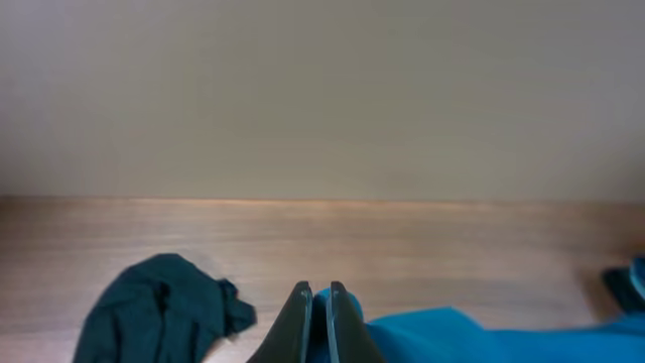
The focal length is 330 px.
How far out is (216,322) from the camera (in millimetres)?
498

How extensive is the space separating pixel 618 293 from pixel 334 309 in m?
0.743

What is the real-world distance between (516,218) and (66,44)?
0.847 m

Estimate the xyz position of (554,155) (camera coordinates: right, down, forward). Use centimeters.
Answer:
(44.5, -5.1, 62.2)

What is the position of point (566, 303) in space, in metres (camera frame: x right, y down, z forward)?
(0.430, 0.213, 0.570)

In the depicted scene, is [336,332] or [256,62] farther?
[256,62]

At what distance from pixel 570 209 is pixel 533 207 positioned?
0.084 meters

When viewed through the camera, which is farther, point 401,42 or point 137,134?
point 137,134

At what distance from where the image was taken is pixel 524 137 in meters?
0.584

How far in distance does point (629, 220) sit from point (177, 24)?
948mm

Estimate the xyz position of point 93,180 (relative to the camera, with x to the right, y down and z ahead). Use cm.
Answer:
(-45.8, -0.3, 64.6)

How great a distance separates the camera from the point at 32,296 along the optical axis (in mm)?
537

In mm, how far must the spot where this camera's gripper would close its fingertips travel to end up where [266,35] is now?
417

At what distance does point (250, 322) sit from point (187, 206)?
289mm

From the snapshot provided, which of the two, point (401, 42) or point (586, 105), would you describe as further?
point (586, 105)

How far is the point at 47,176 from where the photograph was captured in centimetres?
63.5

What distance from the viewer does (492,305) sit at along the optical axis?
1.846 feet

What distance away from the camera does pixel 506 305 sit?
1.845ft

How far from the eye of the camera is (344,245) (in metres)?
0.631

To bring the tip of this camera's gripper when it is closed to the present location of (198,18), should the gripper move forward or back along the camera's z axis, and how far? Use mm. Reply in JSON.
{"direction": "forward", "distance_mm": 321}

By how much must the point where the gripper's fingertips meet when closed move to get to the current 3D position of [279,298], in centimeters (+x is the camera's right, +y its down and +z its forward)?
(-7.3, 16.4, 45.8)

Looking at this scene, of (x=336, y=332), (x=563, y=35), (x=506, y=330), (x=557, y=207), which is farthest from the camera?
(x=557, y=207)

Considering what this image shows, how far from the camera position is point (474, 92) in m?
0.510

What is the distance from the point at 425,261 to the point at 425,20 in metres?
0.411

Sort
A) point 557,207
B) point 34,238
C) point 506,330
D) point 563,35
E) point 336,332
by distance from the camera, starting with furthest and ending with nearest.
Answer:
1. point 557,207
2. point 34,238
3. point 506,330
4. point 563,35
5. point 336,332

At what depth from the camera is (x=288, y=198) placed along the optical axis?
0.700 metres

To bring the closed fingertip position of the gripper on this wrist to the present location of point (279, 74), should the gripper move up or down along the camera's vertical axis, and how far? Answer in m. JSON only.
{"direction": "up", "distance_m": 0.192}
